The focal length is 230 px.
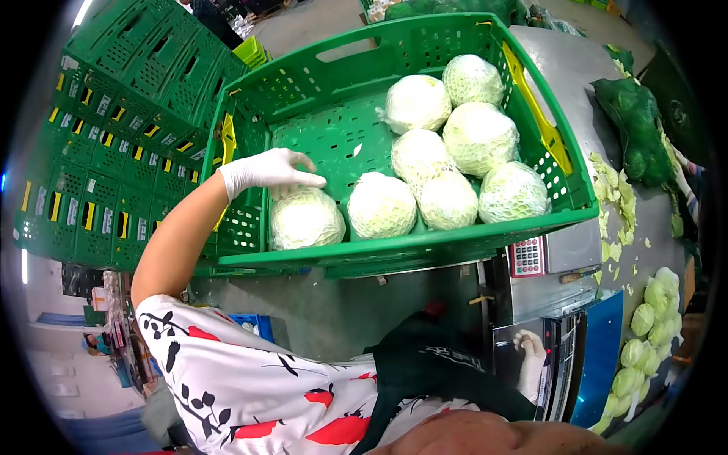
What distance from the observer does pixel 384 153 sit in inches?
18.94

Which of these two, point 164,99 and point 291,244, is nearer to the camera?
point 291,244

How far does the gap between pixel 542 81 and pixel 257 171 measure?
42.0 cm

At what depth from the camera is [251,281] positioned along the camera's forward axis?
1.653 m

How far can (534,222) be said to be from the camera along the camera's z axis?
194 millimetres

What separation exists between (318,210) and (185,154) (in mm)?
1055

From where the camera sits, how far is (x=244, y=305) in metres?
1.615

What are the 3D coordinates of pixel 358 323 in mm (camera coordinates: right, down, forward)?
(-7, 635, 1437)

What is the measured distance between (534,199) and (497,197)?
0.060m

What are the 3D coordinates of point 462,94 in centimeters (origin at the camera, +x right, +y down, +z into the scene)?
(19.0, -24.3, 35.3)

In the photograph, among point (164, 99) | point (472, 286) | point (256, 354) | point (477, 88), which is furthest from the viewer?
point (472, 286)

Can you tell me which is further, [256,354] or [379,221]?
[379,221]

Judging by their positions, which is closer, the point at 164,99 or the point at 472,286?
the point at 164,99

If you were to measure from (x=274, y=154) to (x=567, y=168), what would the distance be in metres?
0.413

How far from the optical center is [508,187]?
0.283 m

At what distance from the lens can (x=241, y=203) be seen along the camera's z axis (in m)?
0.464

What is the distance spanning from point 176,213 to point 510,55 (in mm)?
561

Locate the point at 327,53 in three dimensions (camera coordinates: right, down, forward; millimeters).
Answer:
(-61, -331, 356)

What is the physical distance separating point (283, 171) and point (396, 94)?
24.8 centimetres

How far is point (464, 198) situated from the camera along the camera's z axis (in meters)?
0.326

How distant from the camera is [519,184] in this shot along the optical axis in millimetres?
272

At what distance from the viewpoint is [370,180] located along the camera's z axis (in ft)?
1.233

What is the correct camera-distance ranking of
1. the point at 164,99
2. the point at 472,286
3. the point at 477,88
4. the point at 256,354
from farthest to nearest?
the point at 472,286 > the point at 164,99 > the point at 477,88 > the point at 256,354
